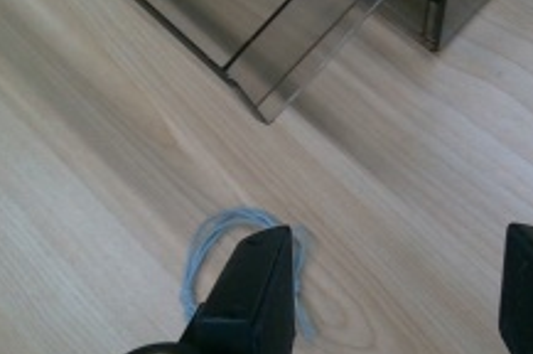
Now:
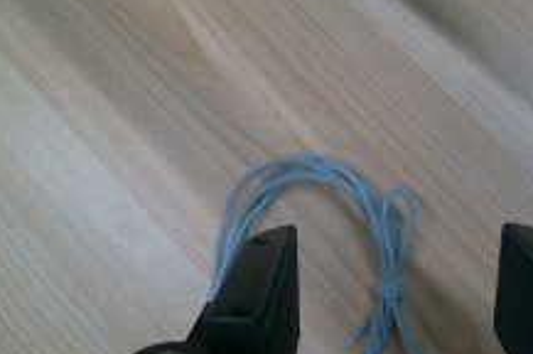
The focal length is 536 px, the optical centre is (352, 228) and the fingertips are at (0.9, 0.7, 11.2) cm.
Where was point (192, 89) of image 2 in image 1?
[172, 168]
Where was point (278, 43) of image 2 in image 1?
[226, 140]
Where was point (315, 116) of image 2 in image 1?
[249, 185]
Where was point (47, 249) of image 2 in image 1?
[74, 270]
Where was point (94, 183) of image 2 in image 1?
[105, 226]
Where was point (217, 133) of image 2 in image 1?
[187, 195]
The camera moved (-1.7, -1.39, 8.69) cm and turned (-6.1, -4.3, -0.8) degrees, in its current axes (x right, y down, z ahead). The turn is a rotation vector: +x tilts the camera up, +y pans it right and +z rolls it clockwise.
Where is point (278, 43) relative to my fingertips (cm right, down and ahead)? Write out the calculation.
In image 1: (226, 140)
Lens distortion: small
Corrected for the turn = (226, 140) rotated by (6.1, 4.3, 0.8) degrees = (267, 80)
Parallax in y = 80 - 43 = 37 px
Pixels from centre = 80 - 228 = -148 px
Depth = (focal length * move down - pixels from centre * move ahead) / parallax = (536 * (-1.39) - (-148) * 8.69) / 37 = (-745.04 - (-1286.12)) / 37 = 541.08 / 37 = 14.6 cm
Right of the camera = (x - centre x) * depth / focal length = (278 - 352) * 14.6 / 536 = -2.0 cm
Down from the camera = (y - centre y) * depth / focal length = (43 - 228) * 14.6 / 536 = -5.0 cm
From the fingertips = (right, down, depth) - fingertips = (-2.0, -5.0, 14.6) - (0.9, 0.7, 11.2) = (-2.9, -5.7, 3.4) cm
Between the fingers? no
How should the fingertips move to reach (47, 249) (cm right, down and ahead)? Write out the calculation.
In image 1: (74, 270)
Lens distortion: small
Corrected for the turn = (74, 270) rotated by (6.1, 4.3, 0.8) degrees = (124, 209)
Parallax in x = 124 - 47 = 77 px
Pixels from centre = 124 - 352 = -228 px
Depth = (focal length * move right - pixels from centre * move ahead) / parallax = (536 * (-1.7) - (-228) * 8.69) / 77 = (-911.2 - (-1981.32)) / 77 = 1070.12 / 77 = 13.9 cm
Right of the camera = (x - centre x) * depth / focal length = (47 - 352) * 13.9 / 536 = -7.9 cm
Down from the camera = (y - centre y) * depth / focal length = (249 - 228) * 13.9 / 536 = 0.5 cm
From the fingertips = (right, down, depth) - fingertips = (-7.9, 0.5, 13.9) - (0.9, 0.7, 11.2) = (-8.8, -0.2, 2.7) cm
Between the fingers? no
